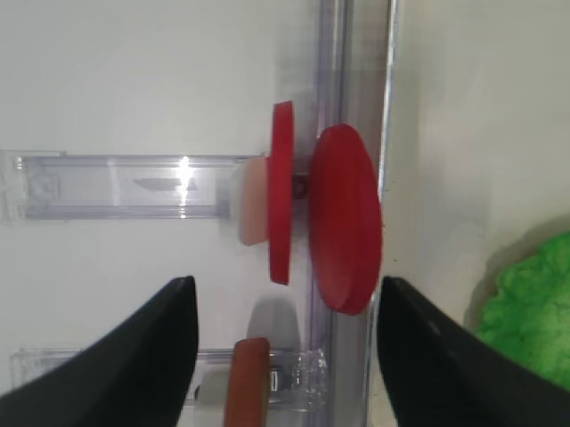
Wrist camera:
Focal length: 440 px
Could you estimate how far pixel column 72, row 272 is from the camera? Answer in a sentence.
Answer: The camera is 244 mm from pixel column 72, row 272.
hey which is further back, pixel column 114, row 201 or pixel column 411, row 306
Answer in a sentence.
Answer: It would be pixel column 114, row 201.
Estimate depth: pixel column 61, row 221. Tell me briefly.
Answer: Maybe 239 mm.
